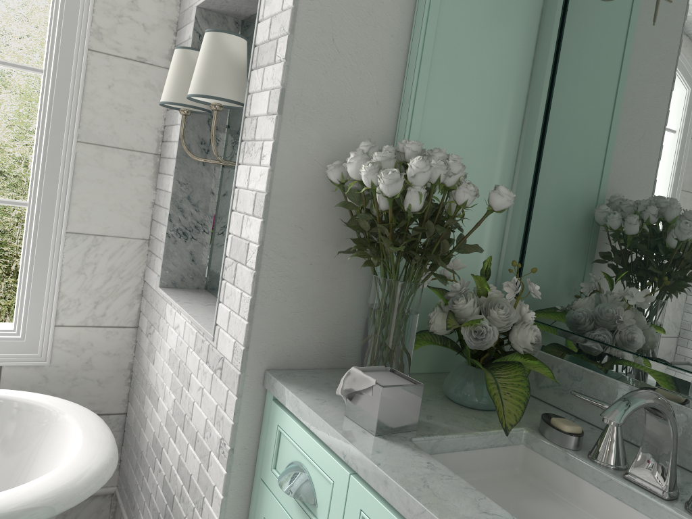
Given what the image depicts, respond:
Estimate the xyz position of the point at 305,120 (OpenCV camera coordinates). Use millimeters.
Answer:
(-105, -293, 1545)

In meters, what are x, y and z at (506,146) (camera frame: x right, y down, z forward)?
(0.49, -0.27, 1.82)

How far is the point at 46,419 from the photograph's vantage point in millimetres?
2044

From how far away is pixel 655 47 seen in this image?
1501 mm

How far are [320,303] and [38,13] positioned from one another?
6582 millimetres

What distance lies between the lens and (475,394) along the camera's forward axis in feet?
4.95

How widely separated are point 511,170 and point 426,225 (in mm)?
597

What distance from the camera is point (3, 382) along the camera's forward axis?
237 cm

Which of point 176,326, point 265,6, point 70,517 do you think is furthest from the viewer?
point 70,517

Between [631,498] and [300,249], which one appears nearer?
[631,498]

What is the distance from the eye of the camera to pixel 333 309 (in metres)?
1.66

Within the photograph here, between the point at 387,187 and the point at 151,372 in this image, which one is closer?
the point at 387,187

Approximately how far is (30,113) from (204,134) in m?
5.40

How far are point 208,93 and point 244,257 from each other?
0.51 metres

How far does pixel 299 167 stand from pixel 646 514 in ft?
3.54

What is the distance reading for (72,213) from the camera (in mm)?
2409

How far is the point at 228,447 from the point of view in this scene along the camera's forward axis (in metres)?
1.57

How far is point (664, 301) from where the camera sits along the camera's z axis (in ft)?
4.65

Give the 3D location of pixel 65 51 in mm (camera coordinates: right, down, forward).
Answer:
(-1086, -708, 2322)

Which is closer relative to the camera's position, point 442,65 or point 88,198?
point 442,65

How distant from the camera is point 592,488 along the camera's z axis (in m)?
1.27

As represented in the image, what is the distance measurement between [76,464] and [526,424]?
1245mm

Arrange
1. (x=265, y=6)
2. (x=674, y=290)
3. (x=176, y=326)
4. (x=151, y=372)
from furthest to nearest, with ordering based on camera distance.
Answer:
(x=151, y=372) → (x=176, y=326) → (x=265, y=6) → (x=674, y=290)
